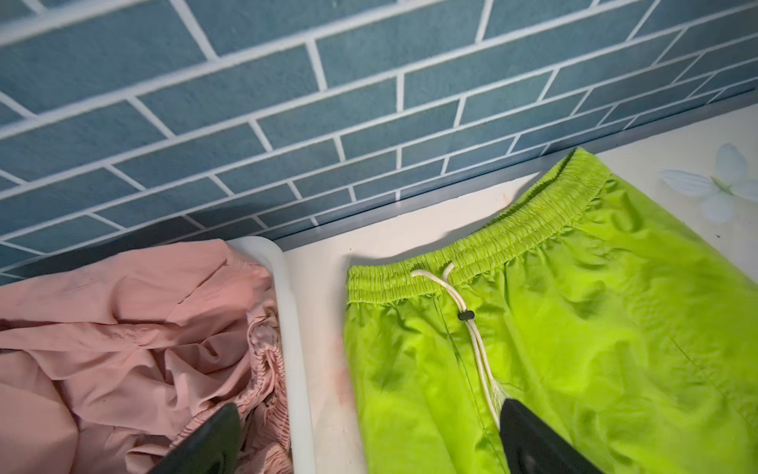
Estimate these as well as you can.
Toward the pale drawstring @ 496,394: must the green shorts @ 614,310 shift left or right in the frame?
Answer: left
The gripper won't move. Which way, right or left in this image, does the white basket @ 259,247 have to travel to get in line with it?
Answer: right
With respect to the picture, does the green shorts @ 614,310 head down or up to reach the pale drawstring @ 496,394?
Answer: down
